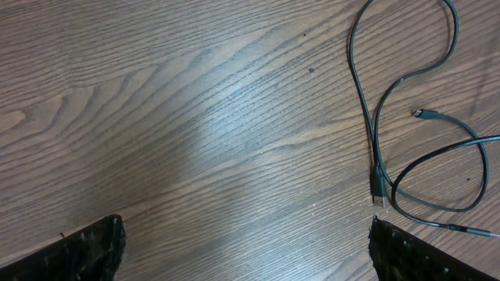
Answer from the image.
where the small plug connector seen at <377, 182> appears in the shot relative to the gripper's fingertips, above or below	Above.
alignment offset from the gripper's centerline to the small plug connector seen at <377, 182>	15.0 cm to the right, then 10.4 cm down.
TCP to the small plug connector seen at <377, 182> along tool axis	17.8 cm.
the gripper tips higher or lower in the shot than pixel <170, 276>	Higher.
